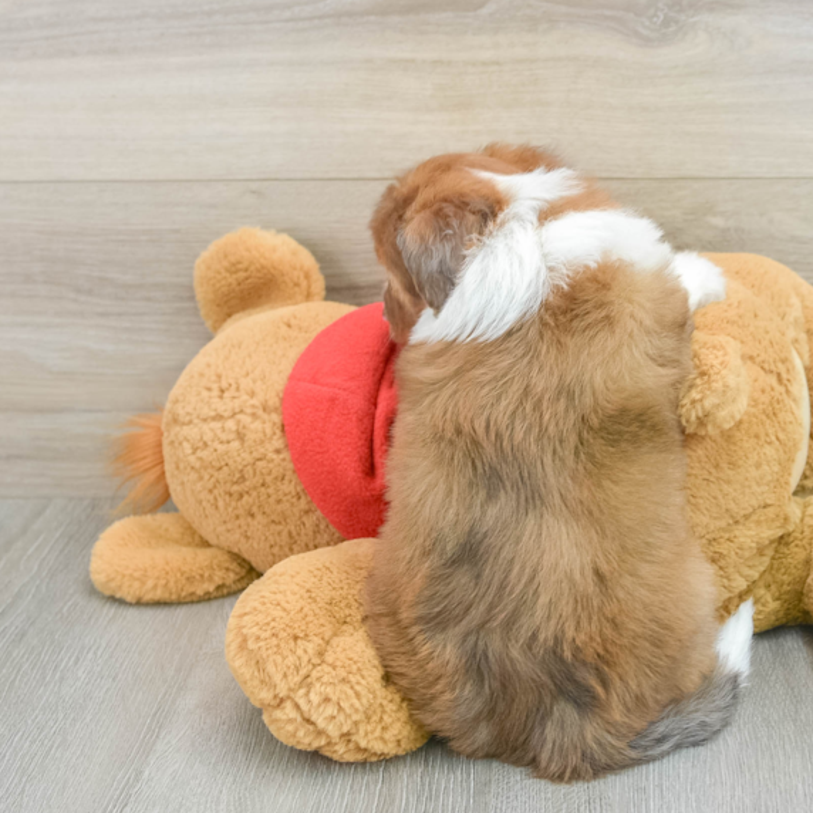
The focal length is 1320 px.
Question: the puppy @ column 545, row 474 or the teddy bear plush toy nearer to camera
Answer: The puppy

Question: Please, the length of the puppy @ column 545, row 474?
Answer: 26.1 cm

